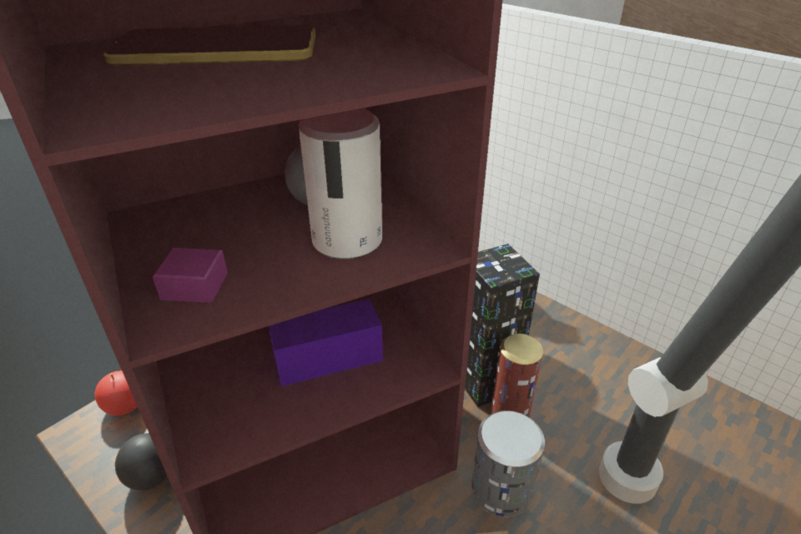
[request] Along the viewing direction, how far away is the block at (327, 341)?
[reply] around 0.595 meters
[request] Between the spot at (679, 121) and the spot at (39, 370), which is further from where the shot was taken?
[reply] the spot at (39, 370)
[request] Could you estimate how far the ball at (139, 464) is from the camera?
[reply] around 0.664 meters
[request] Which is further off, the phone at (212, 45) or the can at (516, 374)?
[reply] the can
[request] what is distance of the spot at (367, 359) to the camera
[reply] around 0.631 meters
